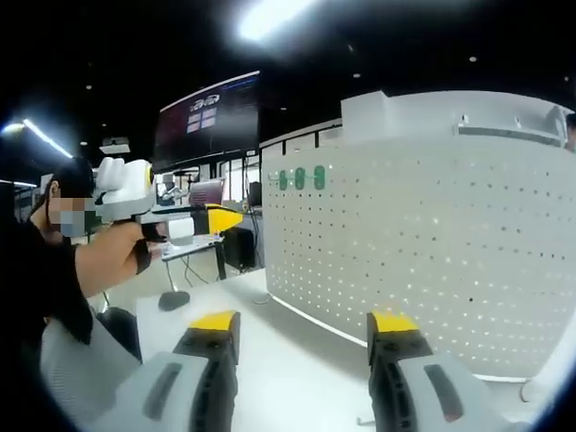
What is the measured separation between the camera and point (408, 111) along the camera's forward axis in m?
2.119

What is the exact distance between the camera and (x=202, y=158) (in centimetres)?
69.9

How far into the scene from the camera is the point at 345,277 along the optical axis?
32.8 centimetres

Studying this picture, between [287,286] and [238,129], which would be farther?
[238,129]

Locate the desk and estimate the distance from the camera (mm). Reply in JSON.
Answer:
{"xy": [288, 364], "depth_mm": 270}

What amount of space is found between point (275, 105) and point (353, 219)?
12.278ft

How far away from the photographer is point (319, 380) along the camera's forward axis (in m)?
0.229

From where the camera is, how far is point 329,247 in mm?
351

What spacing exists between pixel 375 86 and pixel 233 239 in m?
3.000

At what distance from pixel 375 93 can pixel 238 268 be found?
3.298 metres

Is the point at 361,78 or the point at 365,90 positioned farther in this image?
the point at 365,90

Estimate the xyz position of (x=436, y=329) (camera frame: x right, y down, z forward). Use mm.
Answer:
(223, 172, 197)

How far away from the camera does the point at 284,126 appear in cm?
423.9

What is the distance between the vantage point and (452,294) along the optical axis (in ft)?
0.603

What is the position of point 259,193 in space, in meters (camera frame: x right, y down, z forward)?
(-0.424, -0.334, 2.912)

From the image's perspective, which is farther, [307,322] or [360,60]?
[360,60]

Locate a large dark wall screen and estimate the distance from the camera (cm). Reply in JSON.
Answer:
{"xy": [209, 119], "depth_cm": 67.0}

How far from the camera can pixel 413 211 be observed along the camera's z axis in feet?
0.756

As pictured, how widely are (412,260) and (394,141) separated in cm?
17.4
